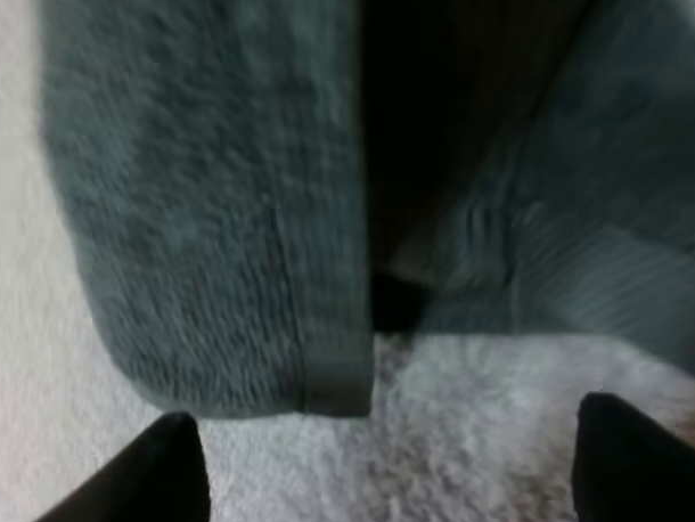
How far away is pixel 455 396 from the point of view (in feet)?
0.485

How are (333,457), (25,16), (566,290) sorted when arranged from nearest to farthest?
(566,290) < (333,457) < (25,16)

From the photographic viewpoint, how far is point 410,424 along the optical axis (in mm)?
155

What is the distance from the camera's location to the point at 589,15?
0.419 ft

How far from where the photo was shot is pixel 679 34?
0.397 ft

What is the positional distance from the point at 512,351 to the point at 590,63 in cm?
5.7

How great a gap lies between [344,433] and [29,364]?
145mm

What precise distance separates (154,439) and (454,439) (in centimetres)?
7.5

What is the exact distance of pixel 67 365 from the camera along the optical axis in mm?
240

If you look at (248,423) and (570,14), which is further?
(248,423)

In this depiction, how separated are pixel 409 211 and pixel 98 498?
8.7cm

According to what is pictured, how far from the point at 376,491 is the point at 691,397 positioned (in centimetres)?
7.3

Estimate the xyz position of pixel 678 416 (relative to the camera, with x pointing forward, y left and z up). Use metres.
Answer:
(0.121, -0.058, -0.027)

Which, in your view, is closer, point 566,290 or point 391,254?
point 566,290

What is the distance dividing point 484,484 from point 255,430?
6.7cm

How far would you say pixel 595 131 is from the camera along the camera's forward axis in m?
0.130

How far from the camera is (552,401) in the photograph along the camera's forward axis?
0.134 m

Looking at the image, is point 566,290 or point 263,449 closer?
point 566,290

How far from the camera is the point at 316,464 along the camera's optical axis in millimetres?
171

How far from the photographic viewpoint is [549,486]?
13.4 cm

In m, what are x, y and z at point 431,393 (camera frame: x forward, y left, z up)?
(0.151, -0.018, -0.029)

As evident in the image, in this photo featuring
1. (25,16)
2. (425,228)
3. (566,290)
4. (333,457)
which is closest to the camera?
(566,290)

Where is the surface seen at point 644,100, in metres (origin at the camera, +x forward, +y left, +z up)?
(0.125, -0.053, 0.029)
